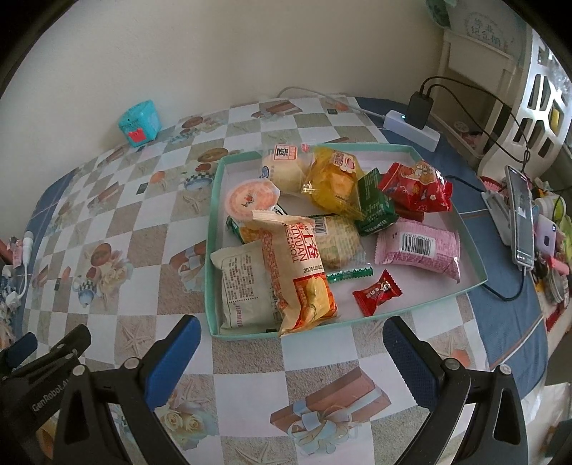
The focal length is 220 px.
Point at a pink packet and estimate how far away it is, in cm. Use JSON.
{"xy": [417, 250], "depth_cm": 18.5}
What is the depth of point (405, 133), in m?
0.335
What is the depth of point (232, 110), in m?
0.396
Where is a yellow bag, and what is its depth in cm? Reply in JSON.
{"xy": [333, 179], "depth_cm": 19.9}
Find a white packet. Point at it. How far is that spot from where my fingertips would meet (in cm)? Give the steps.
Where the fingertips would meet: pixel (291, 313), depth ≈ 12.9 cm
White packet: pixel (243, 286), depth ≈ 18.2 cm
Ahead = object depth - fingertip depth = 18.2 - 12.9 = 5.3 cm
Right of the fingertips ≈ -4.0 cm
Down from the fingertips ≈ -0.8 cm
Total distance = √(ahead² + right² + down²) = √(5.3² + (-4.0)² + (-0.8)²) = 6.7 cm
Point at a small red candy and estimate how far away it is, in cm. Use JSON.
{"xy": [377, 292], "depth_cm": 18.6}
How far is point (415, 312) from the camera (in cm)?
19.1
